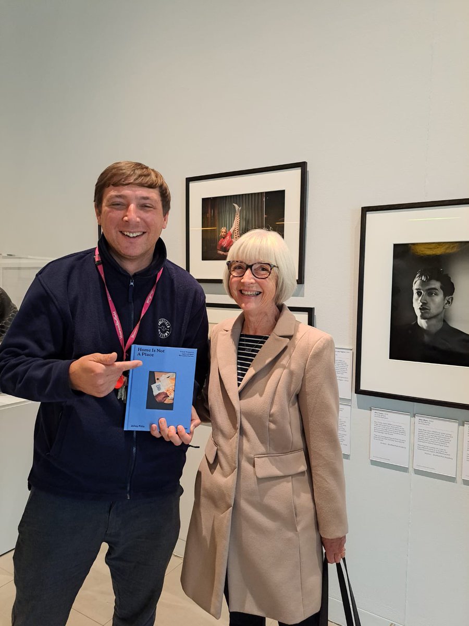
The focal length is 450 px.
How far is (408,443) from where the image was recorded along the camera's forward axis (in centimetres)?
199

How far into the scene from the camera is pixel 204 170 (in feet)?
8.31

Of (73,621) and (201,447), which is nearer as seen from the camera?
(73,621)

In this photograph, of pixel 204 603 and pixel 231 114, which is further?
pixel 231 114

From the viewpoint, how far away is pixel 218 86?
8.02 feet

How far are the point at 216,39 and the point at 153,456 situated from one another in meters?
2.17

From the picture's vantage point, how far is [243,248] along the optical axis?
1459 millimetres

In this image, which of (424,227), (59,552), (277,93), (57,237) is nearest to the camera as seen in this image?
(59,552)

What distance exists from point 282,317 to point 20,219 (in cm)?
267

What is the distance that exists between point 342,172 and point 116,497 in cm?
165

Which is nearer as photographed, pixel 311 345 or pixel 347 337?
pixel 311 345

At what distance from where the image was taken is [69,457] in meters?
1.34

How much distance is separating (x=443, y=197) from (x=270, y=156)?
0.87m

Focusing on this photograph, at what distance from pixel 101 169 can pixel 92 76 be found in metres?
0.61

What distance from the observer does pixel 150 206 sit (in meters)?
1.36

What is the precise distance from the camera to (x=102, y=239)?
1427 millimetres

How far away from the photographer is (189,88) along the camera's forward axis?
2543mm

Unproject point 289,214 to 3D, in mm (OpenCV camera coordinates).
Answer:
(275, -487, 2240)

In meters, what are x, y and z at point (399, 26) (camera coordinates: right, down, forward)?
(0.70, -1.21, 1.91)

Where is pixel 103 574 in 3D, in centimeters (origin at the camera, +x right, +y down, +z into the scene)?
(-74, 147, 255)

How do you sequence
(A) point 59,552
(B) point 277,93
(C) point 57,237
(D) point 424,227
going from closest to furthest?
1. (A) point 59,552
2. (D) point 424,227
3. (B) point 277,93
4. (C) point 57,237

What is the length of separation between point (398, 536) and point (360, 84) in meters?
2.03

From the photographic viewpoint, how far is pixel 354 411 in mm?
2127
